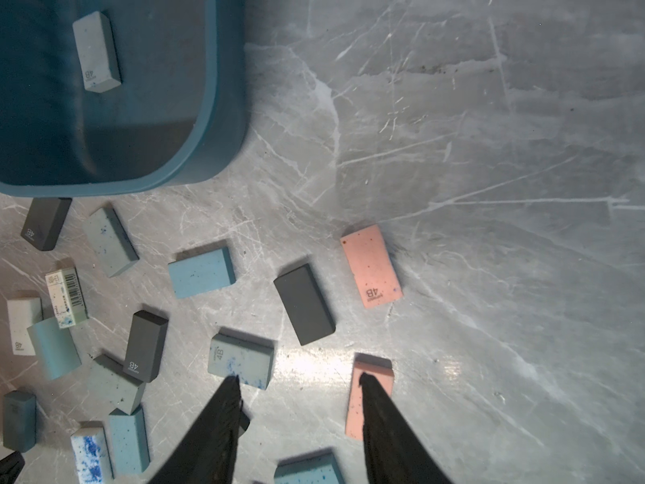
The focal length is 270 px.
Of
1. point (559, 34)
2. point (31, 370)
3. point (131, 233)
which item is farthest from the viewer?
point (31, 370)

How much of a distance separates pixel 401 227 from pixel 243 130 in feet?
0.379

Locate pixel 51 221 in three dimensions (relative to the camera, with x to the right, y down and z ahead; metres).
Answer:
(-0.213, -0.015, 0.195)

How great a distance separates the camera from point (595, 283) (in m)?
0.166

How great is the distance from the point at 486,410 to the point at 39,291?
13.75 inches

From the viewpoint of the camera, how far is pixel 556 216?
0.165 m

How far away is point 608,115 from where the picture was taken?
0.520ft

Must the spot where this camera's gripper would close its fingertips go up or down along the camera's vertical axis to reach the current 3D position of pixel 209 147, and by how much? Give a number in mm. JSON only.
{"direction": "up", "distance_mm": 93}

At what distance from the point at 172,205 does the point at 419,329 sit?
0.620 feet

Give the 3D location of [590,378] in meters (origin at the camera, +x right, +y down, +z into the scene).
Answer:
(0.153, 0.073, 0.171)

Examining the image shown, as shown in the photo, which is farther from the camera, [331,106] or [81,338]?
[81,338]

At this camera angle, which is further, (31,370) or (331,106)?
(31,370)

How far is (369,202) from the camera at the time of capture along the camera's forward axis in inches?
6.94

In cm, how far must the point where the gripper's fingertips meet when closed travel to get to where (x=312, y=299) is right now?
8.2

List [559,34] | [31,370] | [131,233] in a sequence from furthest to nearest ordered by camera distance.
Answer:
1. [31,370]
2. [131,233]
3. [559,34]

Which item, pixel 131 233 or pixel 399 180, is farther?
pixel 131 233

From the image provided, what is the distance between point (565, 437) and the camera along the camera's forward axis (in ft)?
0.574

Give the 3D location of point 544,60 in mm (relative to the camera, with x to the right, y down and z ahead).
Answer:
(122, -94, 159)

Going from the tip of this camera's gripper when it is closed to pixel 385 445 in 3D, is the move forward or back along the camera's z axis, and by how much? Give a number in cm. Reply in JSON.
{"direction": "back", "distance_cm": 2.4}

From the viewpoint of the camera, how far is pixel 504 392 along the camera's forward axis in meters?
0.177

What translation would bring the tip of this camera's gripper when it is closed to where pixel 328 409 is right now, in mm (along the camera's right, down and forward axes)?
(11, 60, 95)

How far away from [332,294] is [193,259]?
9.9 cm

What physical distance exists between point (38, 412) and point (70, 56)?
0.923 ft

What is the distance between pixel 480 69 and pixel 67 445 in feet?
1.349

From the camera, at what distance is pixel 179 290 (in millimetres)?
186

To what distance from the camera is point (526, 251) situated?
0.169m

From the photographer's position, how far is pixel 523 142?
0.164 metres
